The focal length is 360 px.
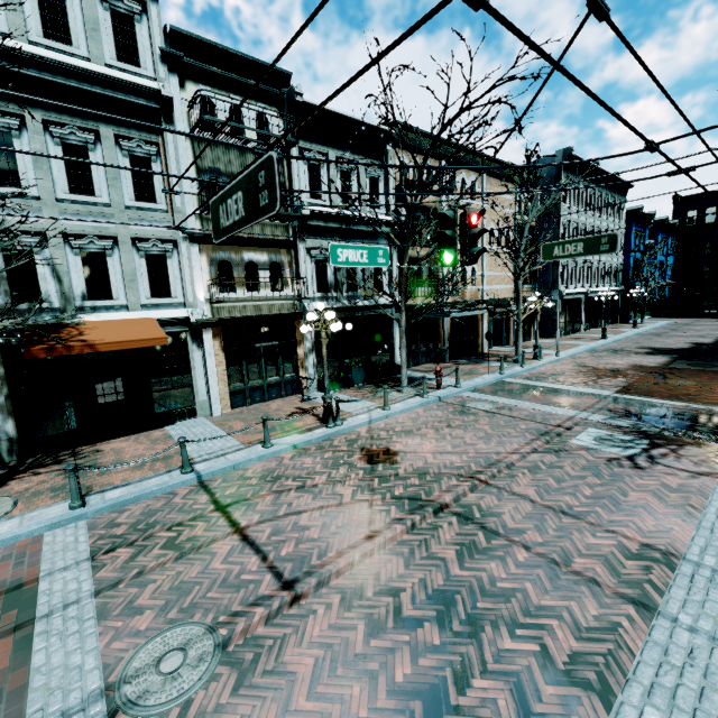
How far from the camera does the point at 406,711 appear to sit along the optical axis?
10.9 feet

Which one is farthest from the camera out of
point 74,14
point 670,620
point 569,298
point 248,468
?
point 569,298

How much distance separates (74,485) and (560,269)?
30.6m

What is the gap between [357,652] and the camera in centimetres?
392

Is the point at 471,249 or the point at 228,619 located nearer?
the point at 228,619

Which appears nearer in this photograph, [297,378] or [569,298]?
[297,378]

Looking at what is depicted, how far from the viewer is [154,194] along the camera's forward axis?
37.8 ft

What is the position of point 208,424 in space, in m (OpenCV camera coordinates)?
(-4.90, 2.13, 11.65)

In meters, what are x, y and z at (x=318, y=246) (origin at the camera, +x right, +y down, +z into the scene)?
(-1.68, -4.64, 14.77)

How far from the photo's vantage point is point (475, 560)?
519 centimetres

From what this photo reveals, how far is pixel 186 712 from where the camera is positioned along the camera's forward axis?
3.43m

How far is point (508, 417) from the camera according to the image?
436 inches

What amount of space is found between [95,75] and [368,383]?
1341 centimetres

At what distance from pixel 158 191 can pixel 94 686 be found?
40.5 ft

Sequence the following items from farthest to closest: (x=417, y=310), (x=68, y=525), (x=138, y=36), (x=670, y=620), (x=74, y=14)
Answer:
(x=417, y=310) → (x=138, y=36) → (x=74, y=14) → (x=68, y=525) → (x=670, y=620)

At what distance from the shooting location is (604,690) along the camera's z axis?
3.41m

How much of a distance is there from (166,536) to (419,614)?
440cm

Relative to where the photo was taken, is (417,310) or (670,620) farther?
(417,310)

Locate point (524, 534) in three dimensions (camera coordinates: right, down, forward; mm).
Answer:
(2616, 2776, 5676)

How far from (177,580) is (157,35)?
47.6 ft

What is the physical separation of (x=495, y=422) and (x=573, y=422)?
85.4 inches

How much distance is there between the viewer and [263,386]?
1395 cm

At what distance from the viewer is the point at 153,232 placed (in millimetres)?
11148
